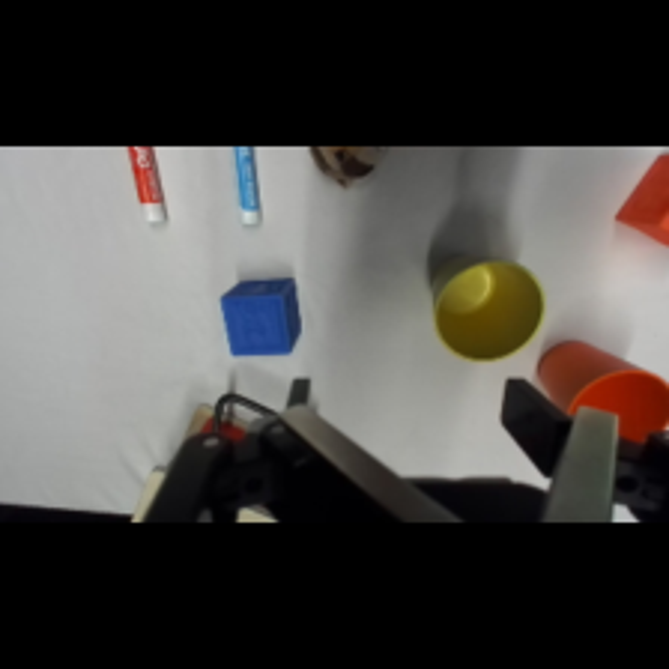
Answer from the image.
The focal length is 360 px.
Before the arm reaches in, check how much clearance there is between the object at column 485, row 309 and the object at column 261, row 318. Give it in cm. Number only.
11.8

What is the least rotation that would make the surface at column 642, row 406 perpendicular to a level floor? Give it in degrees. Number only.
16

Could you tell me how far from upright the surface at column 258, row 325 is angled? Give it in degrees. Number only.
89

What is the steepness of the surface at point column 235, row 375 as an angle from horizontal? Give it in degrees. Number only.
0

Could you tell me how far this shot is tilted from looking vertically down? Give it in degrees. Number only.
21

